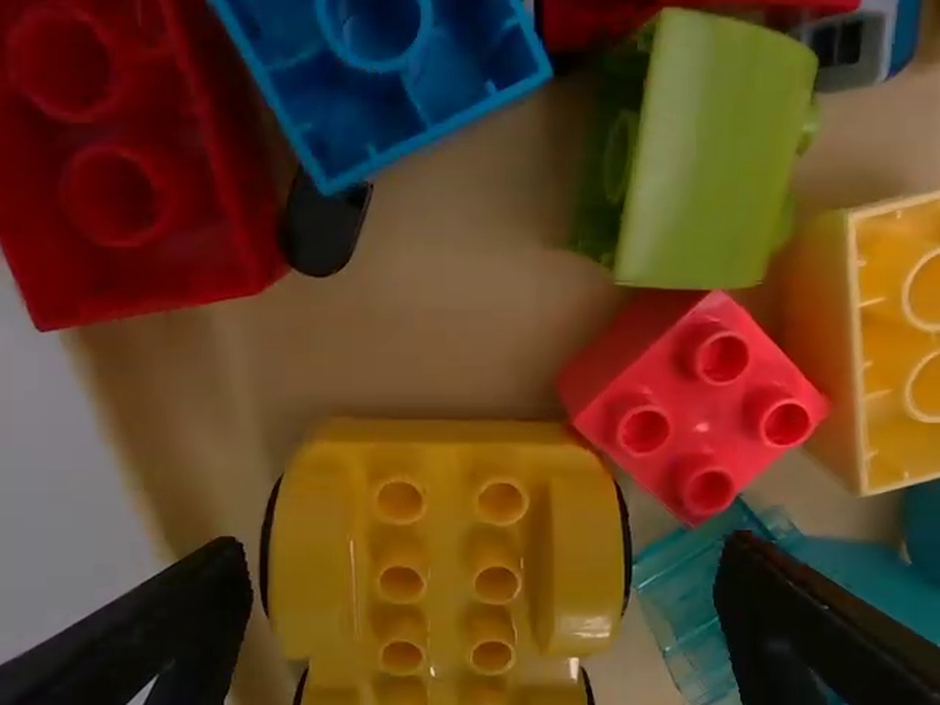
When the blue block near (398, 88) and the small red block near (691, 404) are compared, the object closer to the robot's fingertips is the small red block.
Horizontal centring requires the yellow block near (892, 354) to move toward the left.
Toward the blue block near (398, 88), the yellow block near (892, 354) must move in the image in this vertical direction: up.
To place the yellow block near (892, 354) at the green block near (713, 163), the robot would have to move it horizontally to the left in the image.
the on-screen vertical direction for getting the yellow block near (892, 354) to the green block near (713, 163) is up
